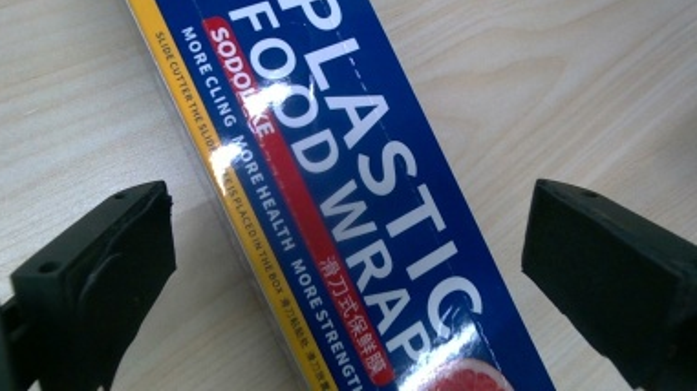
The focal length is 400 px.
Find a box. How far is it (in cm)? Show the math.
Position in the image: (333, 163)
Edge pixels: (230, 216), (428, 124)
Apparent size = sqrt((428 - 230)**2 + (216 - 124)**2) = 218 px
Real size ~ 4.9 cm
Distance from the camera = focal length * real size / apparent size = 400 * 4.9 / 218 = 9.0 cm
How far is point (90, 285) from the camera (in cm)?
6.1
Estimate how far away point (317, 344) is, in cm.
8.1
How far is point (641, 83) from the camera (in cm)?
18.2
